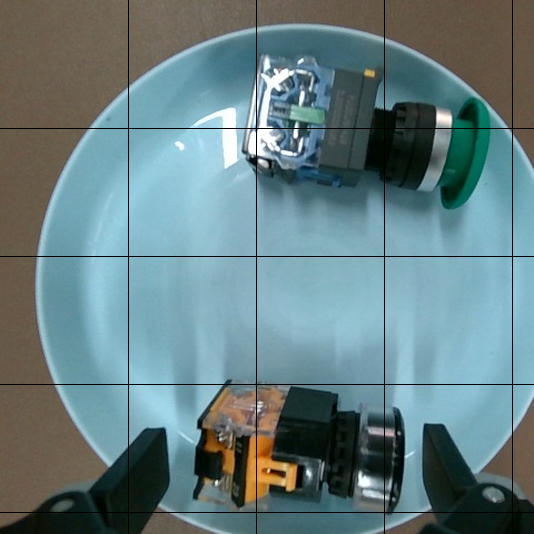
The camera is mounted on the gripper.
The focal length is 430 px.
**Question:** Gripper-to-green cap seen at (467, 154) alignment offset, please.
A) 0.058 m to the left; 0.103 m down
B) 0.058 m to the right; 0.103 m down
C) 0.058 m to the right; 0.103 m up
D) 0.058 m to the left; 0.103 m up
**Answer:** C

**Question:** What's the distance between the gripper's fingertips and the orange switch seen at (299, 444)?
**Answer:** 0.025 m.

